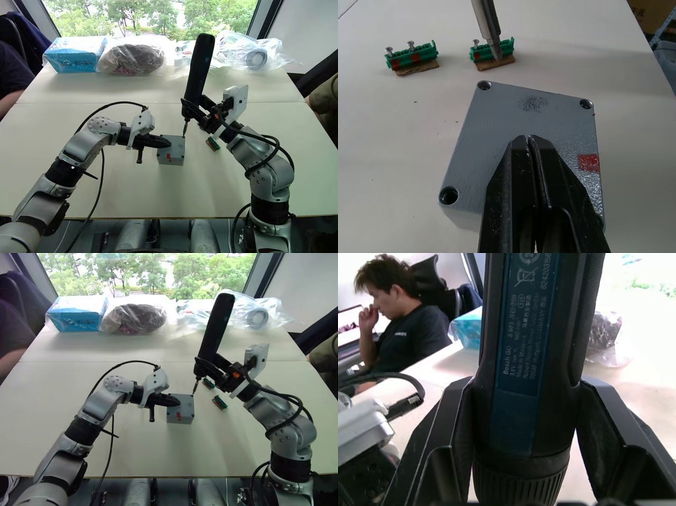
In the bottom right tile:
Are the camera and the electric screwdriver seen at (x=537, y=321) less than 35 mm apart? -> No
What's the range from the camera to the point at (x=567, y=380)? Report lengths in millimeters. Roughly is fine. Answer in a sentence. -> The range from the camera to the point at (x=567, y=380) is 71 mm.
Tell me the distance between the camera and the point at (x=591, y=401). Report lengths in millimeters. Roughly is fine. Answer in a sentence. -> From where the picture was taken, the point at (x=591, y=401) is about 73 mm away.
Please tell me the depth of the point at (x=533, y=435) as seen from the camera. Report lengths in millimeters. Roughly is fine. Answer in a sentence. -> Measured from the camera, the point at (x=533, y=435) is 77 mm away.
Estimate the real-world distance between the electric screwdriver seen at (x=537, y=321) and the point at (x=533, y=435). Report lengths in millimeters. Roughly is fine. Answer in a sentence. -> The estimated distance from the point at (x=533, y=435) to the electric screwdriver seen at (x=537, y=321) is 36 mm.
